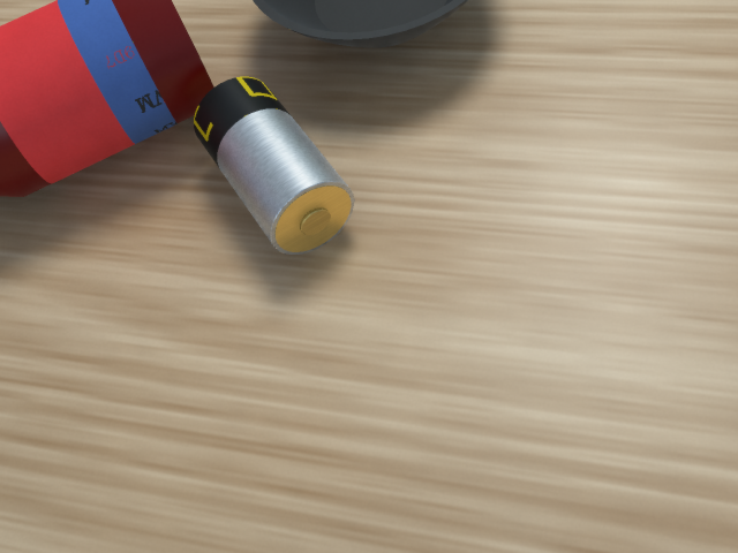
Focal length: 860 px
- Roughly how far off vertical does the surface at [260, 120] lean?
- 78 deg
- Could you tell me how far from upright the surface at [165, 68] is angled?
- 23 deg
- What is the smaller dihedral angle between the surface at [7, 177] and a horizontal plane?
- 87 deg
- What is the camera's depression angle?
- 57 deg
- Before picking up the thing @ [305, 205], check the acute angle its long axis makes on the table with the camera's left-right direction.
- 58 deg
